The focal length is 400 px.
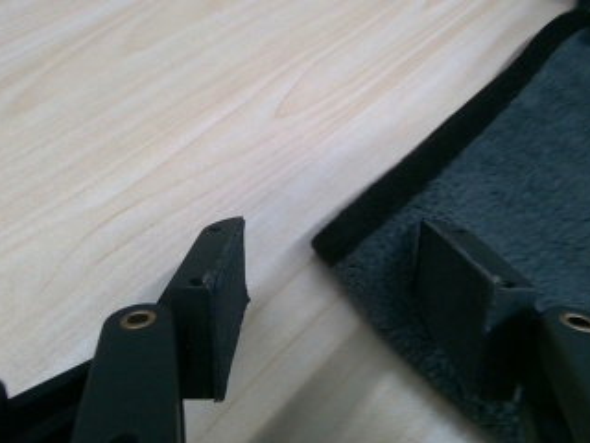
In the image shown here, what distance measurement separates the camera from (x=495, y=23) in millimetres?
187

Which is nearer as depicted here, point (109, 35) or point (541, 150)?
point (541, 150)

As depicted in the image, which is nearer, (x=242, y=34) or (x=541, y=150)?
(x=541, y=150)

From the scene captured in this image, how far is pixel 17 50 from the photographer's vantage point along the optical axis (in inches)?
6.46

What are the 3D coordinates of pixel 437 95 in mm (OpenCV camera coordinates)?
(58, -52, 163)

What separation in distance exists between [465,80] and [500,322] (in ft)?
0.429

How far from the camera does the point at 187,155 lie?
0.466 ft

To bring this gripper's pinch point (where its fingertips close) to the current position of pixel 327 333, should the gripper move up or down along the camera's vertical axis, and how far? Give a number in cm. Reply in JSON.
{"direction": "down", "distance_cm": 2.6}

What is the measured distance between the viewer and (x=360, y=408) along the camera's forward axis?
0.106 meters

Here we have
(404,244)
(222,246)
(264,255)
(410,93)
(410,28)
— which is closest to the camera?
(222,246)

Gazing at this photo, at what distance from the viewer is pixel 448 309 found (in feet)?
0.270

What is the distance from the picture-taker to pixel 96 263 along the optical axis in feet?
0.398

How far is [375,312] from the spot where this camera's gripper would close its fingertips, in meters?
0.023

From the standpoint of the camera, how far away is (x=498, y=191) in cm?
11.8

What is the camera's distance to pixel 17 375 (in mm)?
106

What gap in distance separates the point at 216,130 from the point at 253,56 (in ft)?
0.140

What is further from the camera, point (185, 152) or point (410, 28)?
point (410, 28)

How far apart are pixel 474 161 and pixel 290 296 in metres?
0.072

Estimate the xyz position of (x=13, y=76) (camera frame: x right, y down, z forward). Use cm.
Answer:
(-11.2, -5.8, 15.7)

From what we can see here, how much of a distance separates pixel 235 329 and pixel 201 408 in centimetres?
3.3

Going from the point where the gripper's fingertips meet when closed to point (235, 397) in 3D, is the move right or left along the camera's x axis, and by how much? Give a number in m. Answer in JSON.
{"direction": "left", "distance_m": 0.027}

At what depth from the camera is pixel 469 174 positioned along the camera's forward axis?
12.3cm

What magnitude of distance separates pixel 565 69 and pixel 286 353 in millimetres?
156

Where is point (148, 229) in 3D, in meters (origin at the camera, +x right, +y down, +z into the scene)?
(-0.047, 0.003, 0.128)

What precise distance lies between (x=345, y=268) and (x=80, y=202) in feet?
0.297

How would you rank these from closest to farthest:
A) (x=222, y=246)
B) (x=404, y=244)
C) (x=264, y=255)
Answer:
(x=222, y=246) < (x=404, y=244) < (x=264, y=255)

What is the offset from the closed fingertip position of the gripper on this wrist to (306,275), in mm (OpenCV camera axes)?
(-7, 10, 9)
